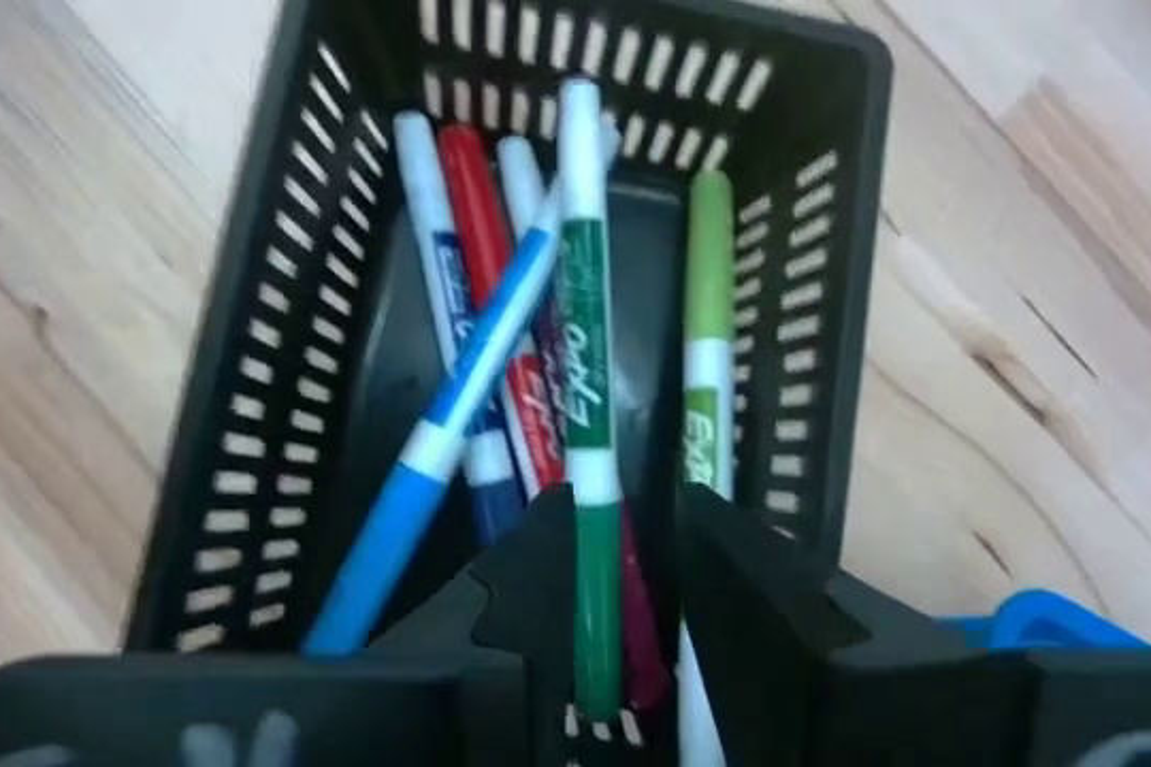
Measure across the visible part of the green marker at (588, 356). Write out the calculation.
Real size ≈ 13.3 cm
Edge pixels: (577, 79), (603, 720)
Size in pixels = √((603 − 577)² + (720 − 79)²) = 642 px
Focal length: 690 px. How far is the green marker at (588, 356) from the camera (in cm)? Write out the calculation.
Depth = focal length × real size / size in pixels = 690 × 13.3 / 642 = 14.3 cm
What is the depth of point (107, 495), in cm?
15.9
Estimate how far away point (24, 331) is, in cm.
16.1
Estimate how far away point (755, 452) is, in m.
0.146
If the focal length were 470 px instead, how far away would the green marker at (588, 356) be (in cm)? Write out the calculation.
Depth = focal length × real size / size in pixels = 470 × 13.3 / 642 = 9.7 cm
